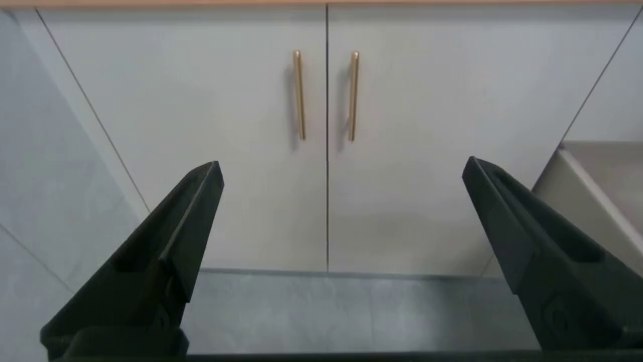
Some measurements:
Q: Can you tell me which is farther away, the double white cabinet doors at [422, 151] or the spot at [619, 27]?
A: The double white cabinet doors at [422, 151]
Q: Please tell me the depth of the spot at [269, 225] as seen from the camera. In centimetres, please.
A: 78.7 cm
Q: Where along the depth axis is the spot at [302, 289], counting from the camera (centimetres)?
A: 103.5 cm
Q: Okay, the spot at [445, 175] versus the spot at [344, 111]: which one's closer to the camera?
A: The spot at [344, 111]
Q: how far is the double white cabinet doors at [422, 151] from the spot at [302, 289] in real life
In centimetres, please.
A: 62.9 cm
Q: In this image, is the spot at [596, 106] over 100 cm away from the camera? Reply YES or NO.
A: NO
Q: Depth reading at the spot at [341, 265] (centimetres)?
A: 90.2 cm
